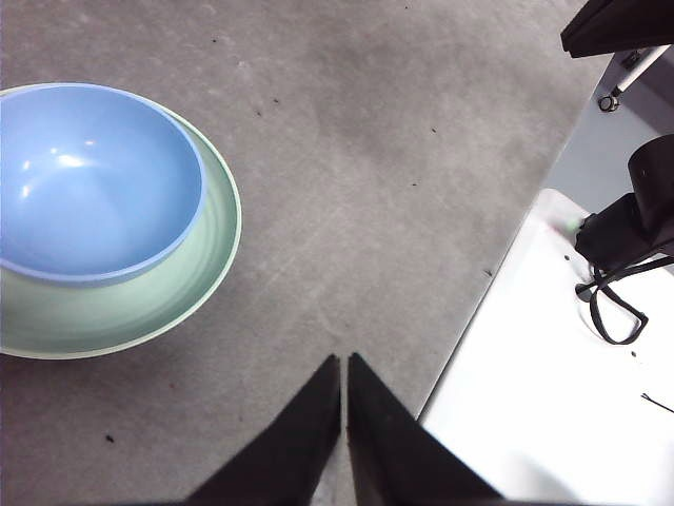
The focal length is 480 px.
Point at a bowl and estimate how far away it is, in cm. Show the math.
Position in the image: (95, 179)
Opposite edges: (102, 86), (102, 284)
Apparent span = 284 − 86 = 198 px
Physical span ≈ 11.8 cm
Depth = focal length × physical span ÷ apparent span = 480 × 11.8 ÷ 198 = 28.6 cm
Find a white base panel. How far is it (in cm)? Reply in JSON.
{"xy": [527, 391], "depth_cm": 38.8}
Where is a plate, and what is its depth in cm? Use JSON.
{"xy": [157, 306], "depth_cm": 28.3}
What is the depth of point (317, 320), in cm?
35.3
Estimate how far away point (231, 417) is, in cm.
30.3
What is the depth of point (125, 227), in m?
0.301
